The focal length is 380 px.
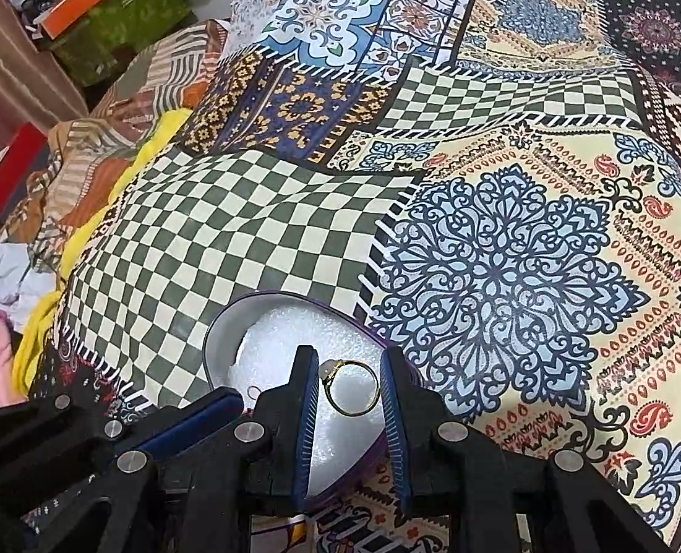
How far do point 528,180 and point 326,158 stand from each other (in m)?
0.143

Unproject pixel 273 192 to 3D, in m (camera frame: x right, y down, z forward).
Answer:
(-0.045, -0.057, 0.253)

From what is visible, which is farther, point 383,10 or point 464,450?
point 383,10

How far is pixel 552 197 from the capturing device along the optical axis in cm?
17.4

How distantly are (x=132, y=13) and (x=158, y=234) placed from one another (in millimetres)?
1359

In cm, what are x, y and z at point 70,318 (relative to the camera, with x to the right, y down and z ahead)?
(-22.7, 3.7, 26.3)

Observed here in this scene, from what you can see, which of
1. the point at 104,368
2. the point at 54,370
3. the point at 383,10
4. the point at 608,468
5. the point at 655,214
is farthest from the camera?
the point at 383,10

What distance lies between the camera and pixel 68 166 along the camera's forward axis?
63.0 centimetres

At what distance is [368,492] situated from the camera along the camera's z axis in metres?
0.149

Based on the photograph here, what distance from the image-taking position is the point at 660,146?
16.8 cm

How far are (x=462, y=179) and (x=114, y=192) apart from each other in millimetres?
365

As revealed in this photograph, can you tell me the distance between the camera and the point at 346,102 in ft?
0.998

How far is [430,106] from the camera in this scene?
0.290m

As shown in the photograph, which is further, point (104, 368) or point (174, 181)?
point (174, 181)

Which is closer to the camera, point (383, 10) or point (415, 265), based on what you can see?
point (415, 265)

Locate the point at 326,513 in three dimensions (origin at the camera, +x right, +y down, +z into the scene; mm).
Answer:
(-7, 107, 150)

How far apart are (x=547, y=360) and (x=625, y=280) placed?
0.053 m

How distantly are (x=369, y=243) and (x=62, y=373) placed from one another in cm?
27.8

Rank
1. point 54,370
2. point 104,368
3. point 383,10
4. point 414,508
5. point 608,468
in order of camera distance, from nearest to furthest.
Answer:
point 414,508, point 608,468, point 104,368, point 54,370, point 383,10

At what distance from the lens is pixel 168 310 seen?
0.216m

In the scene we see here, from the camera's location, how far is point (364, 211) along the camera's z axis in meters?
0.207

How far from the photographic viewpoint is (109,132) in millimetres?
706

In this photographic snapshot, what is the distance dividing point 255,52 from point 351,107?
11.6 centimetres
